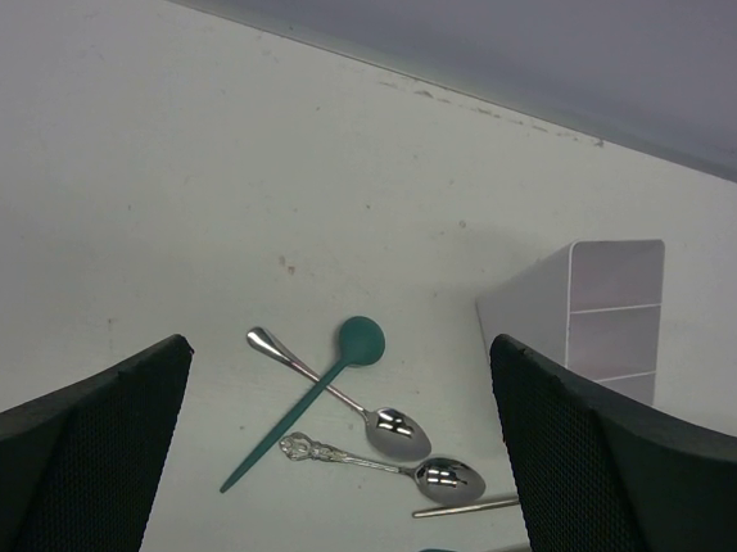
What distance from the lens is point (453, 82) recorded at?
56.2cm

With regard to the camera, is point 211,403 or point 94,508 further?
point 211,403

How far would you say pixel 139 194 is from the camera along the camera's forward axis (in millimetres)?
399

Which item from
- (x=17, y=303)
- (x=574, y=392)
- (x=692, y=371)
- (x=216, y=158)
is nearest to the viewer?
(x=574, y=392)

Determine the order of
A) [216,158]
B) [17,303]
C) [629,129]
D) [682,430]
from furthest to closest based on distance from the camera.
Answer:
[629,129] → [216,158] → [17,303] → [682,430]

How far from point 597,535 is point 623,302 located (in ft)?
1.19

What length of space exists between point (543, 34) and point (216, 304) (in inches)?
16.82

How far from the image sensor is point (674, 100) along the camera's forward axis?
23.36 inches

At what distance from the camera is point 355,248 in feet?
1.47

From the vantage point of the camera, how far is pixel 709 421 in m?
0.52

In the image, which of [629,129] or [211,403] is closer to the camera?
[211,403]

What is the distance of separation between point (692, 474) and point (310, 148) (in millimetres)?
439

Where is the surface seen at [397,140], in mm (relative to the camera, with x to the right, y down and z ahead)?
(29, -135, 504)

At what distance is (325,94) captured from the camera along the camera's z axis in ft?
1.62

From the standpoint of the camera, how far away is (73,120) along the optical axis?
40.1cm

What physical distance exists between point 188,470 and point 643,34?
0.58m

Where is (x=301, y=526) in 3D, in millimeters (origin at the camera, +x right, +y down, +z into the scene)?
(-49, 184, 360)

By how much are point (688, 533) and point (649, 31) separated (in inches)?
22.76

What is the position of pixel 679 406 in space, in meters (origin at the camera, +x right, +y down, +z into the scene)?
(0.323, 0.135, 0.516)

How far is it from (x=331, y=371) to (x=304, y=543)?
4.97 inches

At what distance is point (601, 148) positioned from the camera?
0.60m

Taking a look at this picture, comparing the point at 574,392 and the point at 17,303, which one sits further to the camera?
the point at 17,303

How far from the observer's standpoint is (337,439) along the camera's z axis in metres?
0.39
